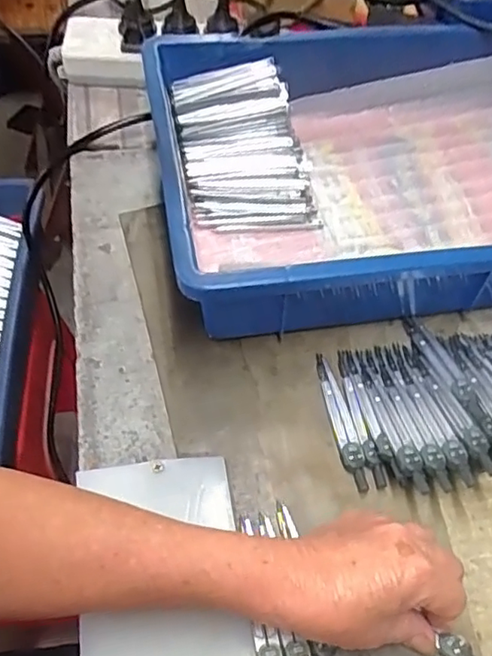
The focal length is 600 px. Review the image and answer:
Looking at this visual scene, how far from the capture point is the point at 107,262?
50.0 centimetres

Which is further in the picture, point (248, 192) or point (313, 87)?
point (313, 87)

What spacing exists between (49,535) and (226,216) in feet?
1.030

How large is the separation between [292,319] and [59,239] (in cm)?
98.5

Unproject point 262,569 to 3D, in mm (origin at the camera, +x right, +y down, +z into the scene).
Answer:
(8, 120, 277)

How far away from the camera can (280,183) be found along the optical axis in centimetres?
51.9

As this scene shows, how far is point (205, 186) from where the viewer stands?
51.9cm

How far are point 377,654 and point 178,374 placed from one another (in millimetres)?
229

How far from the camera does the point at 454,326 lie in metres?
0.469

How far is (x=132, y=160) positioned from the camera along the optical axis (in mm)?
578

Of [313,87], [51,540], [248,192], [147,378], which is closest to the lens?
[51,540]

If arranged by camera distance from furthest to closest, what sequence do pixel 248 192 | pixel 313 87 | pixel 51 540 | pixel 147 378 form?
pixel 313 87 > pixel 248 192 > pixel 147 378 > pixel 51 540

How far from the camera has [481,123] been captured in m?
0.615

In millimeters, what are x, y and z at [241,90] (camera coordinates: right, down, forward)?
(-1, -187, 533)

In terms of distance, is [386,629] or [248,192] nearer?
[386,629]

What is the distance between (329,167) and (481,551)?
36.1cm

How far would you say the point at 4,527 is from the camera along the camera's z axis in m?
0.273

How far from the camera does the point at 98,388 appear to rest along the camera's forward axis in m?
0.421

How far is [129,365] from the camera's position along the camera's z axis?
43.7 centimetres

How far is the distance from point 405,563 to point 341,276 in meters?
0.190

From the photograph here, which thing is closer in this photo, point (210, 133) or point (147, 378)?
point (147, 378)

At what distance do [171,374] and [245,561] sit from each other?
7.09 inches

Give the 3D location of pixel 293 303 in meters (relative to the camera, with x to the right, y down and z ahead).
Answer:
(0.034, -0.012, 0.410)
